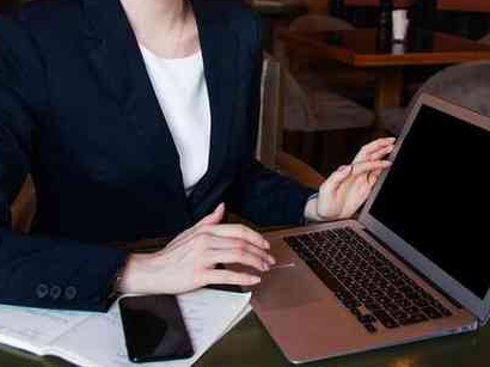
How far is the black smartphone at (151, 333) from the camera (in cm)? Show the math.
Opposite edges: (122, 331), (189, 331)
Real size parallel to the image plane: about 7.4 cm
Size in pixels = 189 - 122 = 67 px
Focal length: about 790 px
Depth = focal length * real size / size in pixels = 790 * 7.4 / 67 = 87.3 cm
